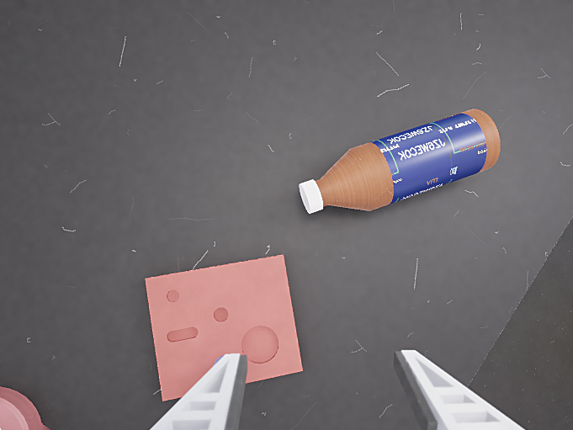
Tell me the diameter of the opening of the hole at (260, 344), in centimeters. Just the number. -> 3.6
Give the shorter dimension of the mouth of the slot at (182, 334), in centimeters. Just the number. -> 1.0
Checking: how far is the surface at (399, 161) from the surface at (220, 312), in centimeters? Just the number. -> 22.0
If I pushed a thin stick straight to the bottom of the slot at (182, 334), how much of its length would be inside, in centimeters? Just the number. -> 0.5
